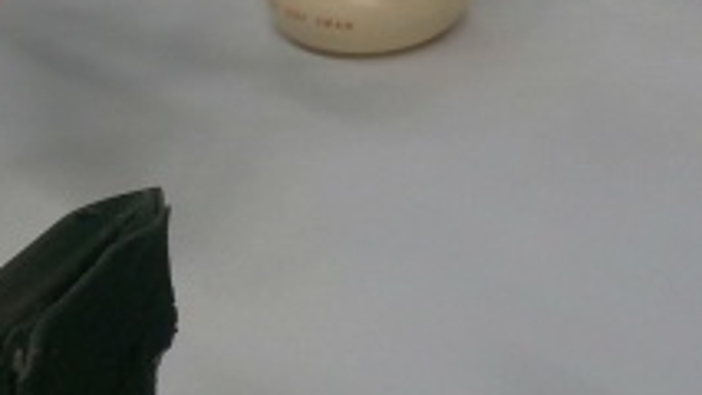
Which is at a greater distance from the camera, the surface at column 166, row 149 or the surface at column 70, row 294?
surface at column 166, row 149

Camera distance of the surface at column 80, row 353 in cm? Number only.
7.3

Please give distance of the surface at column 80, row 353 from the surface at column 70, row 294. Use cm. Number only.
0.6

How far back from the lens is the surface at column 41, row 47 in cm? Number only.
37.6

Taking 30cm as the threshold, is the surface at column 654, row 357 beyond it from the camera? Answer yes or no.
No

What distance separates the surface at column 41, row 47 from the surface at column 654, row 357 in cm? Number only.
32.7

